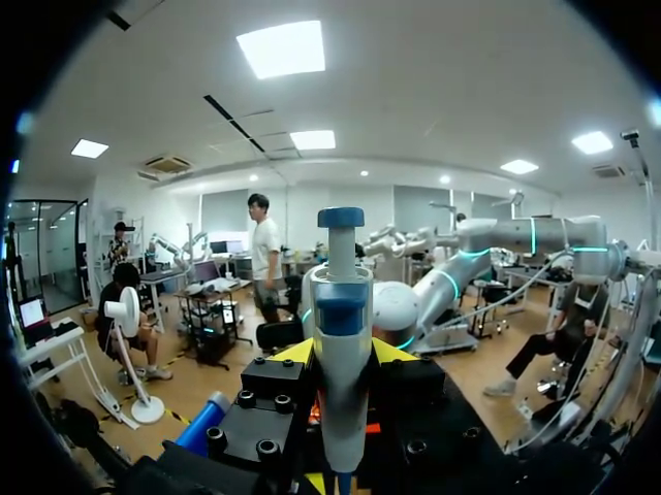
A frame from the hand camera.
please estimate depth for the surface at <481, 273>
57 cm
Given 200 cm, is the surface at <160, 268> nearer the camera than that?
no
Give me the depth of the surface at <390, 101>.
179 cm
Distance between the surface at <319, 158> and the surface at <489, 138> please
275 cm
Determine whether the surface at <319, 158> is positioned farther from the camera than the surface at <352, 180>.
no
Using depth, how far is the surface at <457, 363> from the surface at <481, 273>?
174 cm
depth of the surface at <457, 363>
178 cm
